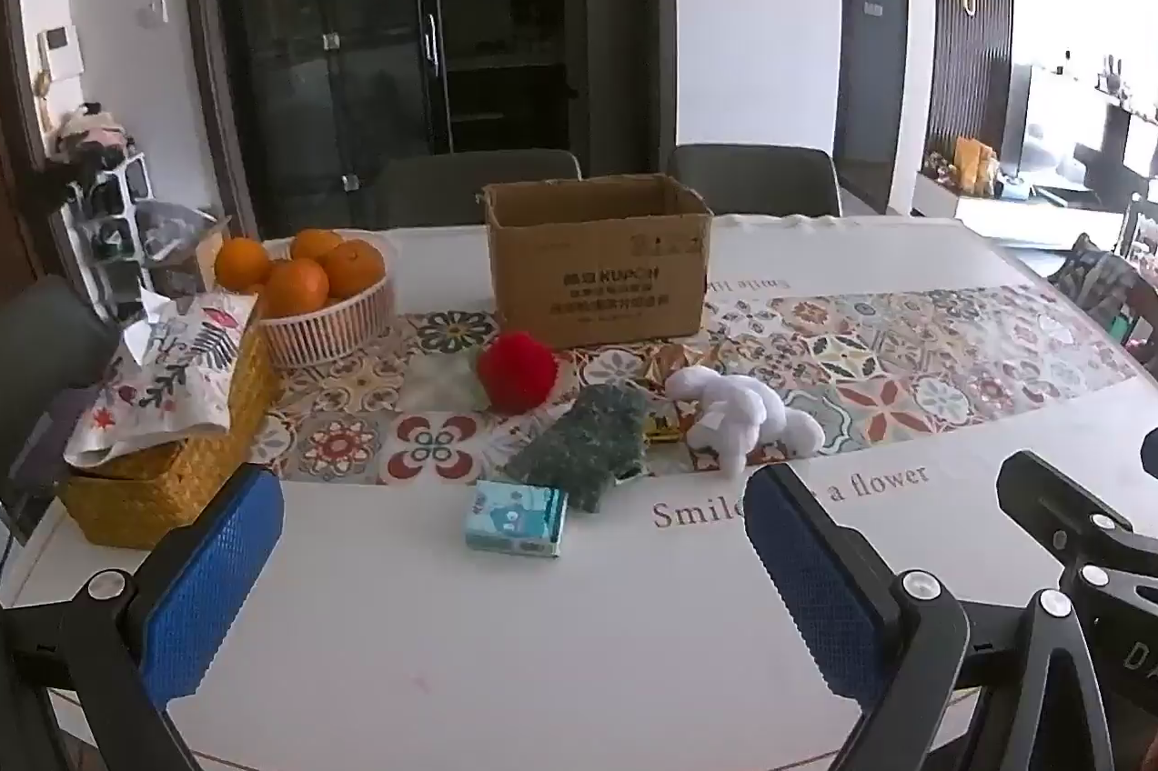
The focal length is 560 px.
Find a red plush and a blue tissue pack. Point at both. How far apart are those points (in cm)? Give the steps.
Red plush: at (517, 370), depth ≈ 52.1 cm
Blue tissue pack: at (511, 517), depth ≈ 39.7 cm
Gap in the image plane ≈ 9.8 cm
Depth gap = 52.1 - 39.7 = 12.4 cm
Total distance = sqrt(gap in the image plane^2 + depth gap^2) = sqrt(9.8^2 + 12.4^2) = 15.8 cm
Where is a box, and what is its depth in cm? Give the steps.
Location: (602, 259)
Edges: (491, 269), (708, 253)
Apparent span = sqrt((708 - 491)^2 + (269 - 253)^2) = 218 px
Actual span ≈ 23.4 cm
Distance from the camera = focal length * actual span / apparent span = 560 * 23.4 / 218 = 60.1 cm
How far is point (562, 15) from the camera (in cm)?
191.2
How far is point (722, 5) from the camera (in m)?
1.467
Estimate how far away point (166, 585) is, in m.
0.065
